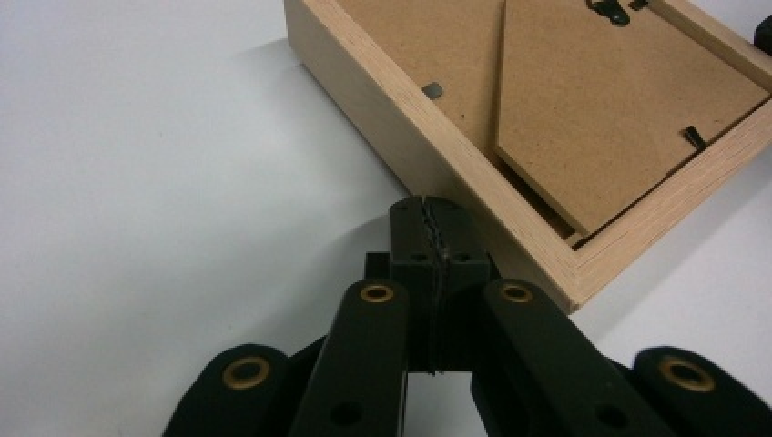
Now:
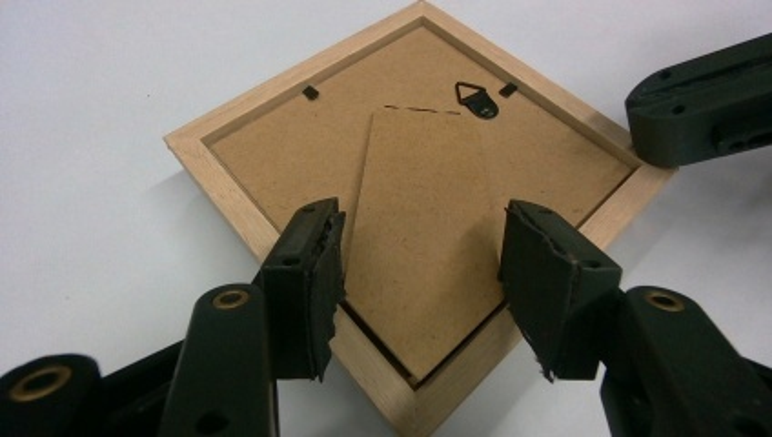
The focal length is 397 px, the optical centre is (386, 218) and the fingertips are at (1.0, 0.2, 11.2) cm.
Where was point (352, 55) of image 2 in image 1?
out of view
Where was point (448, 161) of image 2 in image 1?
[589, 51]
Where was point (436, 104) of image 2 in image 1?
[567, 4]
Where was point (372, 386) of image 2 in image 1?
[528, 240]
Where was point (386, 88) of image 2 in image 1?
out of view
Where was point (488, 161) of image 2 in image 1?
[626, 62]
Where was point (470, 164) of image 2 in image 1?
[610, 58]
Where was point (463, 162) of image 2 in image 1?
[603, 56]
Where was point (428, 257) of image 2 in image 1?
[583, 128]
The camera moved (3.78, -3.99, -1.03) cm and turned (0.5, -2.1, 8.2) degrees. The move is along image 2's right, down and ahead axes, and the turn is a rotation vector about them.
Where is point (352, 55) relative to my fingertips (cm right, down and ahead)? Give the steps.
Same point in image 1: out of view, so can't triangulate
Depth by eye ≈ 15.3 cm
Right of the camera = (x - centre x) · depth / focal length = (352 - 386) · 15.3 / 397 = -1.3 cm
Down from the camera = (y - centre y) · depth / focal length = (55 - 218) · 15.3 / 397 = -6.3 cm
Offset = (right, down, depth) - fingertips = (-1.3, -6.3, 15.3) - (1.0, 0.2, 11.2) = (-2.3, -6.5, 4.1) cm
Between the fingers? no
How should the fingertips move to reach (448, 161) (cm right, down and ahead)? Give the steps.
Same point in image 1: (589, 51)
Lens distortion: small
Corrected for the turn = (589, 51) rotated by (-0.5, 2.1, -8.2) degrees = (581, 23)
Parallax in y = 23 - 161 = -138 px
Pixels from centre = 23 - 218 = -195 px
Depth = (focal length · move down - pixels from centre · move ahead) / parallax = (397 · (-3.99) - (-195) · (-1.03)) / (-138) = (-1584.03 - 200.85) / (-138) = -1784.88 / (-138) = 12.9 cm
Right of the camera = (x - centre x) · depth / focal length = (448 - 386) · 12.9 / 397 = 2.0 cm
Down from the camera = (y - centre y) · depth / focal length = (161 - 218) · 12.9 / 397 = -1.9 cm
Offset = (right, down, depth) - fingertips = (2.0, -1.9, 12.9) - (1.0, 0.2, 11.2) = (1.0, -2.1, 1.7) cm
Between the fingers? no
